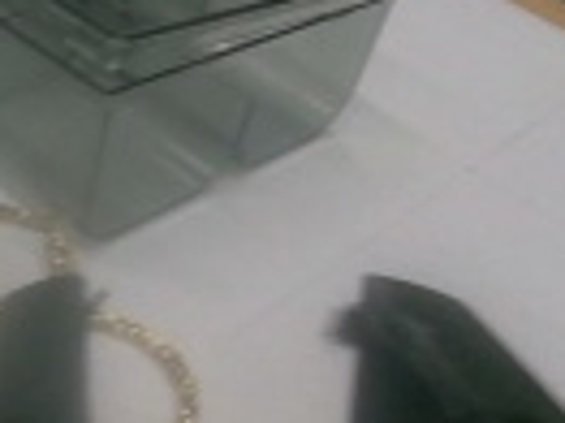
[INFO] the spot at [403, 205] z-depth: 0.28 meters.
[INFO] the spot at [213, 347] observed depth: 0.21 meters.
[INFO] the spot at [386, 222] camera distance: 0.27 meters.
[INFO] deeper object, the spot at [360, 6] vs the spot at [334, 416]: The spot at [360, 6].
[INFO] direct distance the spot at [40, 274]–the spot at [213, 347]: 0.04 meters.
